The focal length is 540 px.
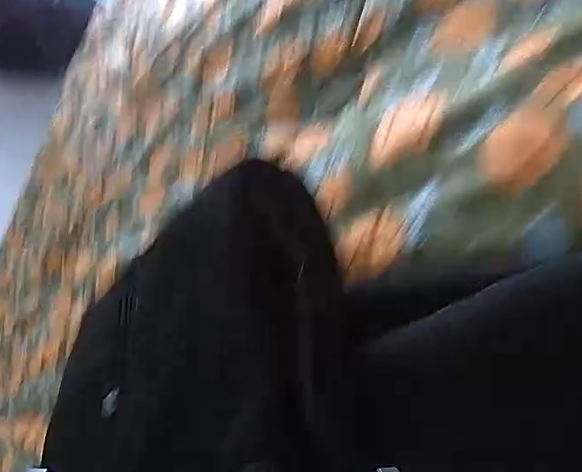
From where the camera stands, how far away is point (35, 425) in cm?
42.4

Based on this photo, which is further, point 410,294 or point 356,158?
point 356,158

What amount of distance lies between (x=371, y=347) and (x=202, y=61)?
0.41 m

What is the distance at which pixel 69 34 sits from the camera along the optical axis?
2.17 metres

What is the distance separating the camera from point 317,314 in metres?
0.20

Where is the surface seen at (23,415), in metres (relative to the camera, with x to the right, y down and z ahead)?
(-0.265, 0.174, 0.462)

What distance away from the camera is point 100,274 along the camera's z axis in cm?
45.9

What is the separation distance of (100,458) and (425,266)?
0.20m

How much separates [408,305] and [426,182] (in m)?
0.06

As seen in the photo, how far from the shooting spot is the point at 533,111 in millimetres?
194

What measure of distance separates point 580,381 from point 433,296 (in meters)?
0.07

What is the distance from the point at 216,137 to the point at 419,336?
289 millimetres

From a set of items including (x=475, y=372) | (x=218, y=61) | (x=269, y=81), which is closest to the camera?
(x=475, y=372)

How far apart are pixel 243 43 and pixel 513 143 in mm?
322

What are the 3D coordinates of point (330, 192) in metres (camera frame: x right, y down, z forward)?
(0.020, -0.022, 0.271)

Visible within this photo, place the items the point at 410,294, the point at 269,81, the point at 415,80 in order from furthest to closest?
1. the point at 269,81
2. the point at 415,80
3. the point at 410,294

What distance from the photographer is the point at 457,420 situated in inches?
5.90

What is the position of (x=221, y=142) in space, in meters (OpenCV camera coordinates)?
(-0.052, -0.073, 0.408)

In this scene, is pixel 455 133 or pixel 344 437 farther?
pixel 455 133

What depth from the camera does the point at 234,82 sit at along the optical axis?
43.9cm

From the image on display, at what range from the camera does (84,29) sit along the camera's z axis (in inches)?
85.96

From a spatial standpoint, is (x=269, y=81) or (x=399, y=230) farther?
(x=269, y=81)

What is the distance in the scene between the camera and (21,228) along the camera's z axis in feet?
2.86
